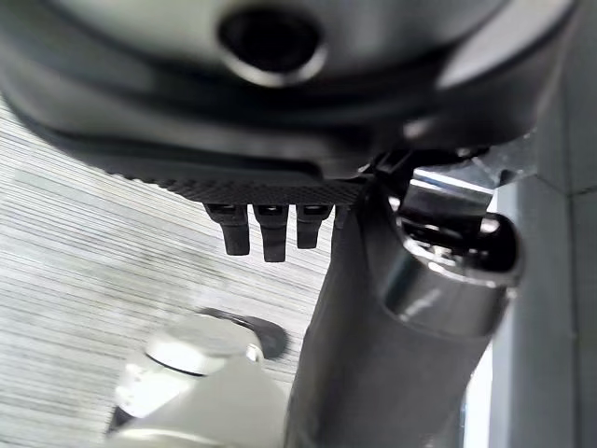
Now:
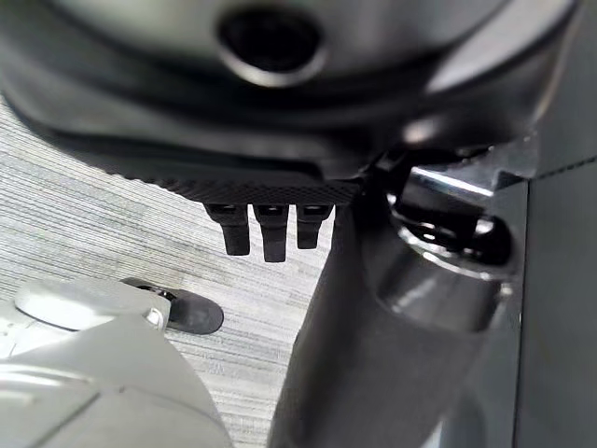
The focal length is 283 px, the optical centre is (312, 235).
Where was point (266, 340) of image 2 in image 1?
hidden
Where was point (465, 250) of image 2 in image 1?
on the gripper
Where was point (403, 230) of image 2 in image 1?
moved
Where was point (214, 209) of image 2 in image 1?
on the gripper
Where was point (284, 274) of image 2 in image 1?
hidden
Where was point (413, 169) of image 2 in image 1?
moved
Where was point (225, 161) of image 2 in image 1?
on the gripper
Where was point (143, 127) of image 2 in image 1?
on the gripper
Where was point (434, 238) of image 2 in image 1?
on the gripper
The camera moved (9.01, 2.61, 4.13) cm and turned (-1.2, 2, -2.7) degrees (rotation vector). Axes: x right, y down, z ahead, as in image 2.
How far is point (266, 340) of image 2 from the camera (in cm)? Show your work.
Same point in image 1: hidden, so can't triangulate
Depth ~ 60.0 cm
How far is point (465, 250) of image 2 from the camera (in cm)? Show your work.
Same point in image 1: it moves with the camera, so can't triangulate
Depth ~ 6.7 cm
